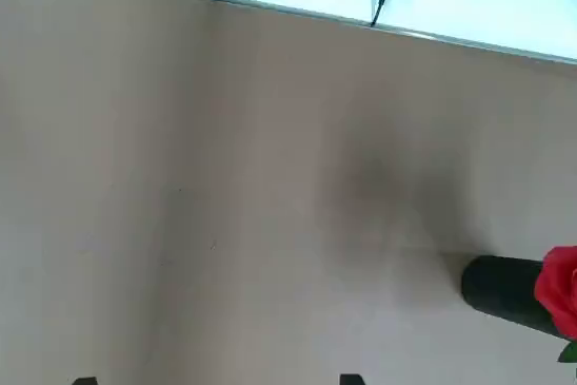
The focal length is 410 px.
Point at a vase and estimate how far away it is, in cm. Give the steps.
Position in the image: (498, 285)
Opposite edges: (507, 319), (526, 259)
Apparent size = √((526 - 507)² + (319 - 259)²) = 63 px
True size ≈ 8.9 cm
Depth = focal length · true size / apparent size = 410 · 8.9 / 63 = 57.9 cm
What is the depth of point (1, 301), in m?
0.619
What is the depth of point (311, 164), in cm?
65.2
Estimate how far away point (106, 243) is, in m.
0.630
